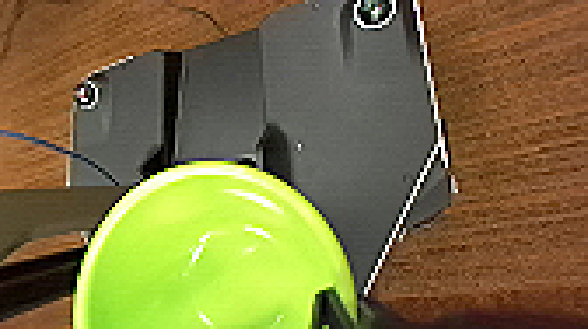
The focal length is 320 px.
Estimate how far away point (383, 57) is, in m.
0.422
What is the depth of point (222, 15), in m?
0.693
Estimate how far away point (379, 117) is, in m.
0.413
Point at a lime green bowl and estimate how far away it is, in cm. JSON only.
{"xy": [215, 253], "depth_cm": 16.6}
